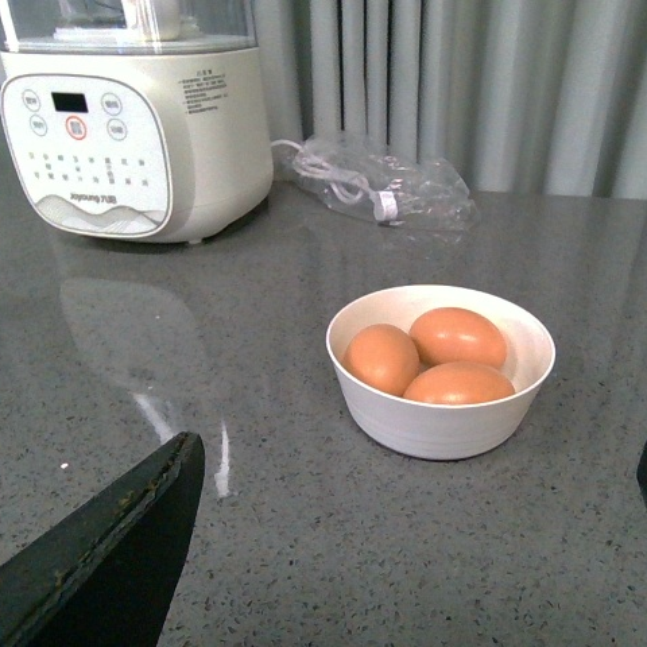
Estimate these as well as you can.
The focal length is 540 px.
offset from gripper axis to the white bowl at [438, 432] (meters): right 0.024 / down 0.096
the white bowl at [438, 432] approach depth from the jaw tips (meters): 0.116
